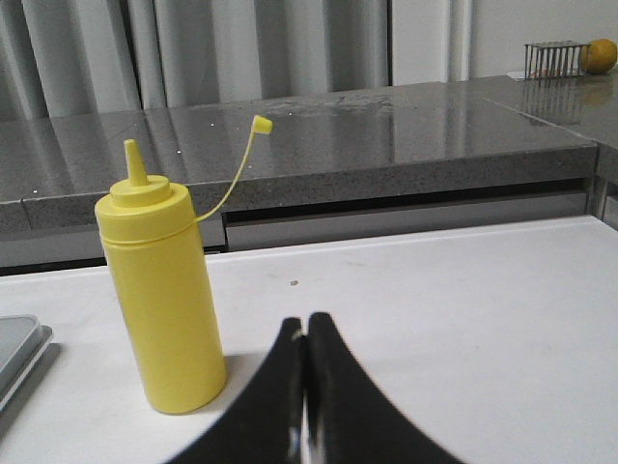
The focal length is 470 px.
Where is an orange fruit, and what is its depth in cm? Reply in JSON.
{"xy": [597, 58], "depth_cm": 97.6}
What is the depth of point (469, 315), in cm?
43.9
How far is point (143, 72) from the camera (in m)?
1.096
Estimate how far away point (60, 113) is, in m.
1.125
